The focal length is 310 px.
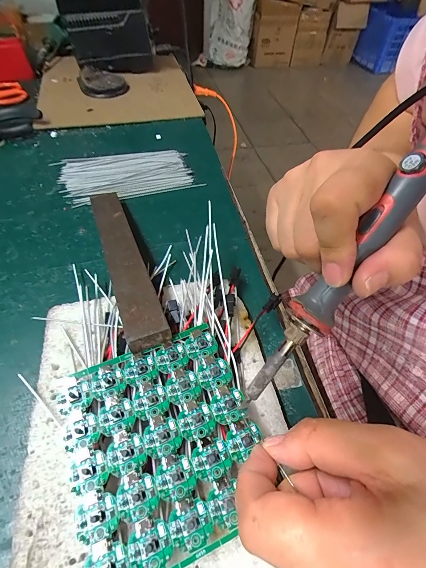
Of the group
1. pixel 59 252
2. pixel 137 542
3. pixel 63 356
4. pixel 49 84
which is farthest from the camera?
pixel 49 84

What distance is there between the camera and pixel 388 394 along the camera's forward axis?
211 millimetres

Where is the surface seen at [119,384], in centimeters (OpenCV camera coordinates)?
(-6.0, 6.5, 19.7)

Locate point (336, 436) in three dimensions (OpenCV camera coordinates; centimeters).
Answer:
(5.5, 6.9, 13.7)

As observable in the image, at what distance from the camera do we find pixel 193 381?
0.198 metres

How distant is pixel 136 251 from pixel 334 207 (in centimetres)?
17.7

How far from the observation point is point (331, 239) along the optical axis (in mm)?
145

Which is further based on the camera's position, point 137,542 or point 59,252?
point 59,252

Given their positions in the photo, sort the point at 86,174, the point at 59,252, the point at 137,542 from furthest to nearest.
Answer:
1. the point at 86,174
2. the point at 59,252
3. the point at 137,542

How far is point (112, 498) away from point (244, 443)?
0.077 m

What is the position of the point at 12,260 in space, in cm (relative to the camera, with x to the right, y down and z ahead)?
(-19.3, -2.3, 29.4)

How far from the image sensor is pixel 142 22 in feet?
1.968

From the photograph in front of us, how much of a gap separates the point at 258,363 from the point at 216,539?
0.349 feet

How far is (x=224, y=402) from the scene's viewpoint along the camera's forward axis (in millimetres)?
190

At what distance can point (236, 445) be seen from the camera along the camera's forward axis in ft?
0.581

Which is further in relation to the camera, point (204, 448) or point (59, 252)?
point (59, 252)

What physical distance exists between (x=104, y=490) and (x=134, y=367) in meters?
0.068

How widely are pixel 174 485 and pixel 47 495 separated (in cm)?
7.5

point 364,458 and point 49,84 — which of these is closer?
point 364,458

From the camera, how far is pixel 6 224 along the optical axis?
32.5cm

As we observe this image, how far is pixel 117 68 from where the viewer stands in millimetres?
585

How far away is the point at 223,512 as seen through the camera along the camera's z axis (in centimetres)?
16.0

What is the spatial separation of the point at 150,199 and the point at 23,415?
254 mm
